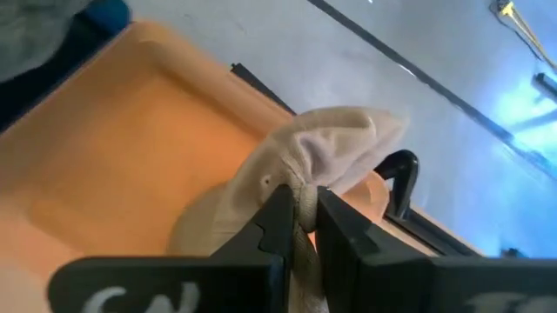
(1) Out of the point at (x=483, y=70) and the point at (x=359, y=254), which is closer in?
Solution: The point at (x=359, y=254) is the nearer one.
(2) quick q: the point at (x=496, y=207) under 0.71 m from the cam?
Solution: no
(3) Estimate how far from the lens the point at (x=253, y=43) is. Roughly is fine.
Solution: I'd say 1.4 m.
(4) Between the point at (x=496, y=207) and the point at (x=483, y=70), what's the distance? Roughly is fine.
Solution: My estimate is 0.9 m.
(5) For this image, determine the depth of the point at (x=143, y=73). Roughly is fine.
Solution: Looks like 0.3 m.
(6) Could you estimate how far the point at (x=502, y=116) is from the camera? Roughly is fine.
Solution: About 1.8 m from the camera.
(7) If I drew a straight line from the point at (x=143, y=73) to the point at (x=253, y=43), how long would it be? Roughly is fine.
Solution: Around 1.2 m, point to point.
